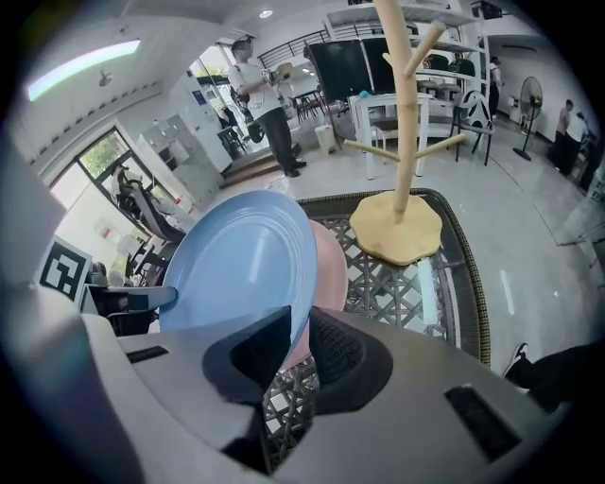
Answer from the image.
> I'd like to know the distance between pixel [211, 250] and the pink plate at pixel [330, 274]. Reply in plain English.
About 164 millimeters.
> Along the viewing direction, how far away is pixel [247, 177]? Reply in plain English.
The camera is 2457 millimeters from pixel [247, 177].
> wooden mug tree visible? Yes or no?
Yes.
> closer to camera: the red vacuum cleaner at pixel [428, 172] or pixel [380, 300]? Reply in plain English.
I don't see a red vacuum cleaner.
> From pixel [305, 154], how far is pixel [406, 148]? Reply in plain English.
Approximately 2504 millimeters.
